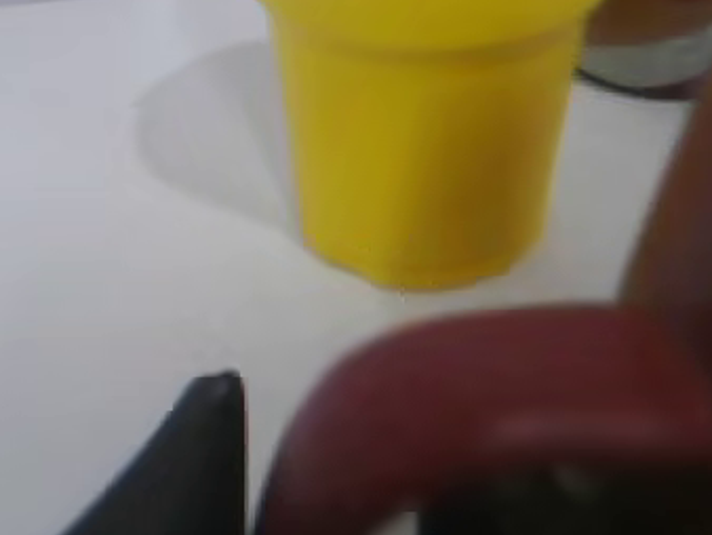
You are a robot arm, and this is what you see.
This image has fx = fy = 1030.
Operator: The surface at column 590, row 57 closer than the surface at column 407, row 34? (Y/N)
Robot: N
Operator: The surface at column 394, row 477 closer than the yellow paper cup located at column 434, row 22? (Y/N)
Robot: Y
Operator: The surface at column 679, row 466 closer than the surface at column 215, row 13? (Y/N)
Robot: Y
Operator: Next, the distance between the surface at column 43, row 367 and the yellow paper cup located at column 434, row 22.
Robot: about 0.087 m
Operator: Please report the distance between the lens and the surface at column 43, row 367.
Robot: about 0.174 m
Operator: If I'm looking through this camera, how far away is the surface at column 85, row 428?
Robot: about 0.164 m
